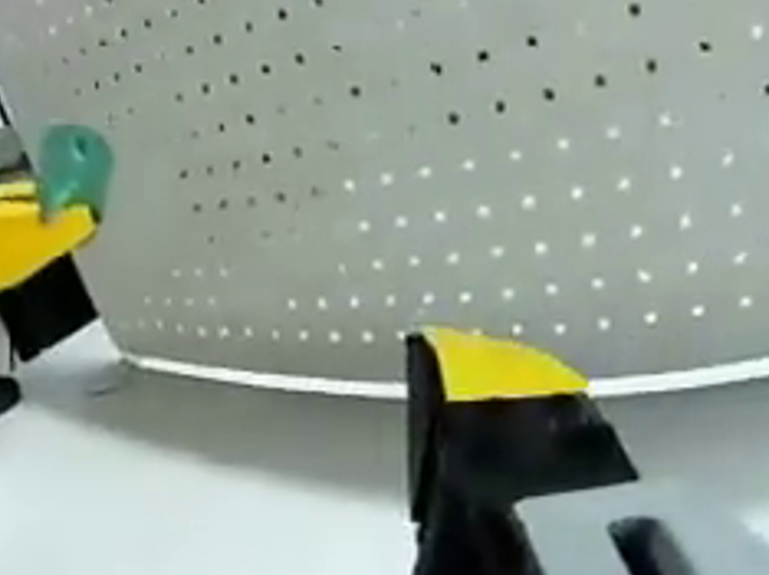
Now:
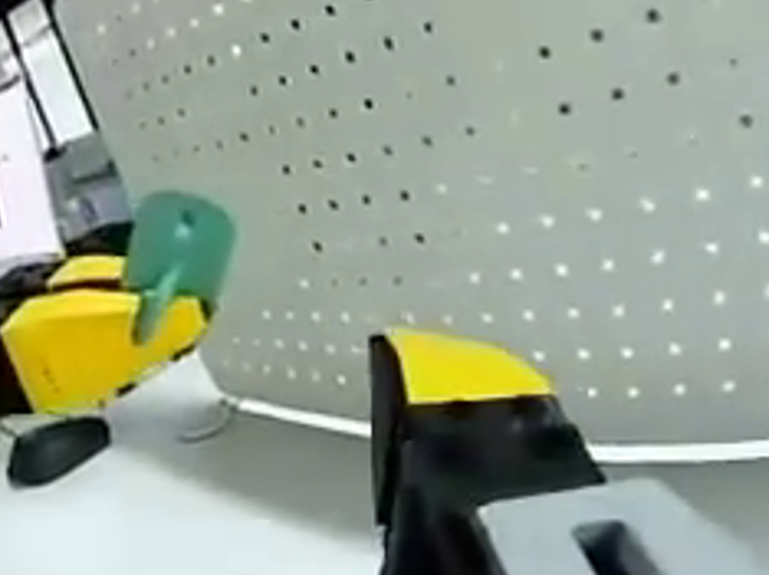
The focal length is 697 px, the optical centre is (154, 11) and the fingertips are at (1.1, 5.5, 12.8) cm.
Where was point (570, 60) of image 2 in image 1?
[437, 29]
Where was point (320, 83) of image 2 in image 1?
[213, 56]
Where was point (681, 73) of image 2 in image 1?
[539, 38]
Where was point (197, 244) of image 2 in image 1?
[88, 166]
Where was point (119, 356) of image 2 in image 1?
[32, 241]
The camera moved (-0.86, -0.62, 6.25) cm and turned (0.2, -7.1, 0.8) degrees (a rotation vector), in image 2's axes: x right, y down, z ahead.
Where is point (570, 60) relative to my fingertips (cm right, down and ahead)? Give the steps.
In image 1: (437, 29)
Lens distortion: too large to triangulate
Depth by eye ~ 24.8 cm
Right of the camera ~ 17.0 cm
Down from the camera ~ 2.0 cm
From the fingertips = (right, down, depth) - fingertips = (17.0, 2.0, 24.8) - (1.1, 5.5, 12.8) = (15.9, -3.5, 12.0) cm
If I closed now, would that point be between the fingertips? no
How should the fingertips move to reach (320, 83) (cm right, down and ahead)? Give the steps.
In image 1: (213, 56)
Lens distortion: too large to triangulate
Depth by eye ~ 36.1 cm
Right of the camera ~ 8.8 cm
Down from the camera ~ 3.8 cm
From the fingertips = (right, down, depth) - fingertips = (8.8, 3.8, 36.1) - (1.1, 5.5, 12.8) = (7.7, -1.7, 23.3) cm
If I closed now, would that point be between the fingertips? no
